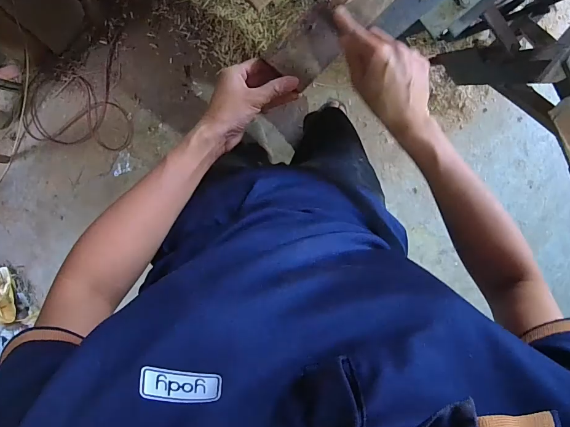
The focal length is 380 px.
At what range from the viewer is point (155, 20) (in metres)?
1.084

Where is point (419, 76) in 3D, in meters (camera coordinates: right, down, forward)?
(0.147, -0.148, 0.374)

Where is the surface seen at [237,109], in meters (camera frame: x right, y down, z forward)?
(-0.052, -0.111, 0.394)

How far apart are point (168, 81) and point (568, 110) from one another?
3.721 feet

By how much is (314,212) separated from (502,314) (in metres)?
0.219

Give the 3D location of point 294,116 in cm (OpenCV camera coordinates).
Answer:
(2.9, -31.7, 120.8)

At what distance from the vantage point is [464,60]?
0.721 metres

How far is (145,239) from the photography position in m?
0.345

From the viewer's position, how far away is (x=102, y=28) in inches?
41.73

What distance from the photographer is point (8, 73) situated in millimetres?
1050

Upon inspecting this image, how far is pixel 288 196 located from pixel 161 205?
0.128 metres

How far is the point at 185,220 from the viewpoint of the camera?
15.30 inches

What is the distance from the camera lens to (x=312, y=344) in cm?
18.2

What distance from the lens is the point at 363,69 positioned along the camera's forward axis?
1.232ft

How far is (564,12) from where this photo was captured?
1.172 metres
